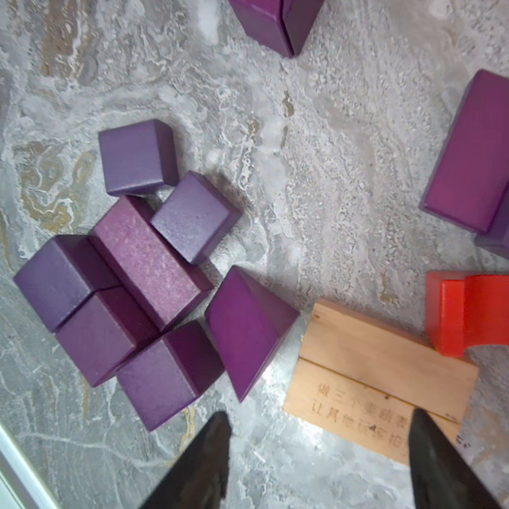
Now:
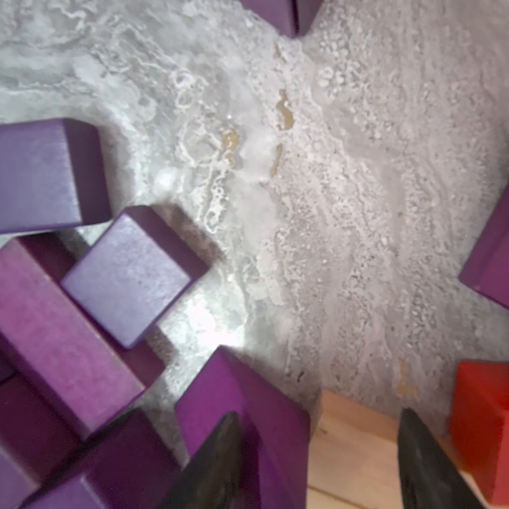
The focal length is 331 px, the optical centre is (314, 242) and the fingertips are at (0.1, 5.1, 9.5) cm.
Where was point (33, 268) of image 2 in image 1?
[133, 213]
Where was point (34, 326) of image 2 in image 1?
[132, 251]
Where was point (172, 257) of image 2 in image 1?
[219, 200]
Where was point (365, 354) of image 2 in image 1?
[354, 271]
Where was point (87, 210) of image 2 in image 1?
[166, 176]
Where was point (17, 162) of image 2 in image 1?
[126, 148]
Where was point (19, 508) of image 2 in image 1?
[123, 361]
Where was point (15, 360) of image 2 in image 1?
[120, 275]
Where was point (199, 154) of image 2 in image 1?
[234, 138]
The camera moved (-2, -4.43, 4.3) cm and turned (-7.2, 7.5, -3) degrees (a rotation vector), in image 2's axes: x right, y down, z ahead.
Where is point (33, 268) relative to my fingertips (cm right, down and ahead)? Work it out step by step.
In image 1: (133, 213)
Lens distortion: small
Without the rotation = (133, 213) rotated by (7.2, -7.5, 3) degrees = (70, 154)
Shift in y = 154 - 268 = -114 px
Pixels from centre = 154 - 242 = -88 px
Depth = (focal length · move down - pixels from centre · move ahead) / shift = (331 · (-4.43) - (-88) · 4.3) / (-114) = (-1466.33 - (-378.4)) / (-114) = -1087.93 / (-114) = 9.5 cm
Right of the camera = (x - centre x) · depth / focal length = (33 - 314) · 9.5 / 331 = -8.1 cm
Down from the camera = (y - centre y) · depth / focal length = (268 - 242) · 9.5 / 331 = 0.7 cm
From the fingertips = (right, down, depth) - fingertips = (-8.1, 0.7, 9.5) - (0.1, 5.1, 9.5) = (-8.2, -4.4, 0.0) cm
If I closed now, would that point be between the fingertips? no
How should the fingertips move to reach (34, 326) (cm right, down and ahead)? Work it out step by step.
In image 1: (132, 251)
Lens distortion: small
Without the rotation = (132, 251) rotated by (7.2, -7.5, 3) degrees = (70, 197)
Shift in y = 197 - 326 = -129 px
Pixels from centre = 197 - 242 = -45 px
Depth = (focal length · move down - pixels from centre · move ahead) / shift = (331 · (-4.43) - (-45) · 4.3) / (-129) = (-1466.33 - (-193.5)) / (-129) = -1272.83 / (-129) = 9.9 cm
Right of the camera = (x - centre x) · depth / focal length = (34 - 314) · 9.9 / 331 = -8.4 cm
Down from the camera = (y - centre y) · depth / focal length = (326 - 242) · 9.9 / 331 = 2.5 cm
From the fingertips = (right, down, depth) - fingertips = (-8.4, 2.5, 9.9) - (0.1, 5.1, 9.5) = (-8.5, -2.6, 0.4) cm
If I closed now, would that point be between the fingertips? no
